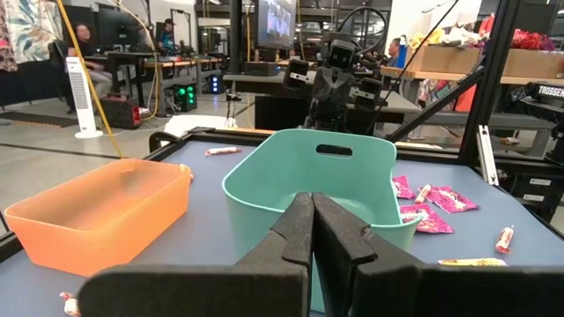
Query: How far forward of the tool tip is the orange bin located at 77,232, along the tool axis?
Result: 14.1 cm
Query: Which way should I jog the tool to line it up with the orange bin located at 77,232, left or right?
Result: left
